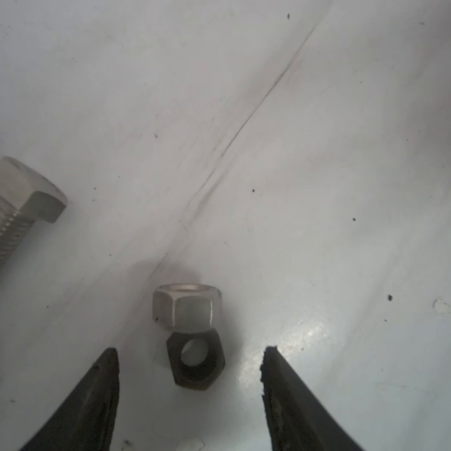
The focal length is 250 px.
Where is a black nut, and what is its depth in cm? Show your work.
Pixel: (191, 376)
Edges: (169, 362), (224, 358)
Size in the image = √((224 − 169)² + (362 − 358)²) = 55 px
True size ≈ 2.1 cm
Distance from the camera = focal length × true size / size in the image = 250 × 2.1 / 55 = 9.5 cm
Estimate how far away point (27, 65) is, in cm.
10.7
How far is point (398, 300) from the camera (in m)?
0.12
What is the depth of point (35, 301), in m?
0.10
